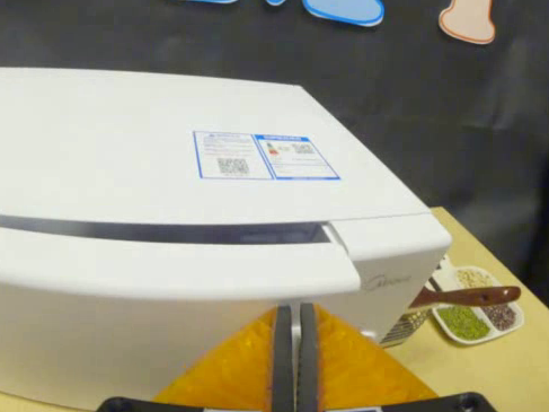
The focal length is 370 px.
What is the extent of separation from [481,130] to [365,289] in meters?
0.648

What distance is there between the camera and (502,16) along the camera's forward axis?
539 millimetres

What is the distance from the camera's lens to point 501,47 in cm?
57.8

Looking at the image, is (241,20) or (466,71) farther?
(466,71)

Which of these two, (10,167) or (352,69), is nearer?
(10,167)

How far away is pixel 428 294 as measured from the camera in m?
0.345

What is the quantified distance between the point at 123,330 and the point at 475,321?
1.588 feet

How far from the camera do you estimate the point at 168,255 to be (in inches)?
5.82

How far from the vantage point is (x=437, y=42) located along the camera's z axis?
1.770 ft

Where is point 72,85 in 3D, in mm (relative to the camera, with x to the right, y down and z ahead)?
(-190, -117, 278)

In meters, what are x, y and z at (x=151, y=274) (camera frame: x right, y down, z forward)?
(-0.049, 0.033, 0.138)

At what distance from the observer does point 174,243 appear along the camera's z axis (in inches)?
6.59

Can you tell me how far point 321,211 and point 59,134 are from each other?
0.579 feet

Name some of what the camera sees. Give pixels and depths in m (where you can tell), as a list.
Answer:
- wooden table [541,391]
- white microwave [81,233]: 0.152 m

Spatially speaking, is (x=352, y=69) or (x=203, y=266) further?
(x=352, y=69)

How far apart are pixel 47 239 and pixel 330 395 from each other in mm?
130

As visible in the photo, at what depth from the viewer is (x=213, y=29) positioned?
43.6 cm

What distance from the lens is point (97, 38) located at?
389 mm
